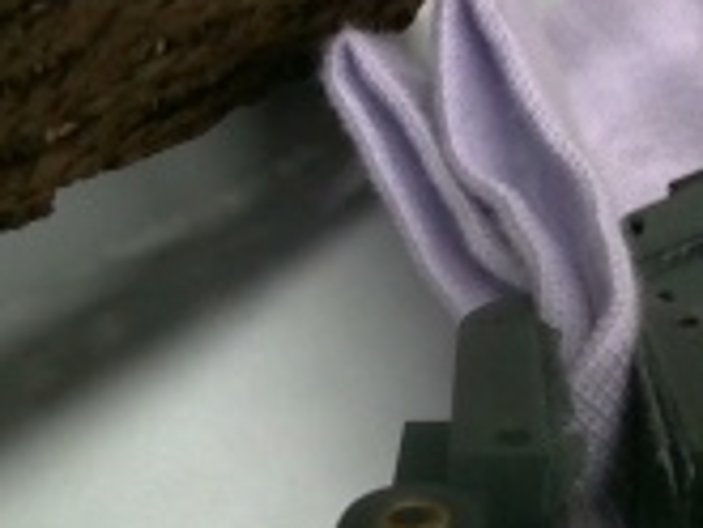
(1) Which has the larger distance to the camera, the spot at 181,393 or the spot at 496,74? Format: JSON
Solution: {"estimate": "spot at 181,393"}
(2) distance from camera to the spot at 181,525 in cm? Format: JSON
Solution: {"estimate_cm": 13.9}
(3) In this photo, does the spot at 31,121 lie less than 20 centimetres from the point the shot was taken from? Format: JSON
Solution: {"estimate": true}
(4) What's the depth of the spot at 83,117 in this frame in cm? Format: JSON
Solution: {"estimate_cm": 13.6}
(5) What's the distance from my viewpoint to the spot at 287,83 in cm? Format: JSON
Solution: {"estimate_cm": 16.7}
(6) How far is the spot at 470,121 from me, looking through this camera in cm? Format: JSON
Solution: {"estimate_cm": 10.8}
(7) Find the real distance, not the image one, between the spot at 181,525 and the spot at 470,121. In cm, please. Format: JSON
Solution: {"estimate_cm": 7.4}
(8) What is the distance between the spot at 287,83 and the spot at 83,117, measured point to point in cm? Format: JSON
Solution: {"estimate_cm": 4.1}
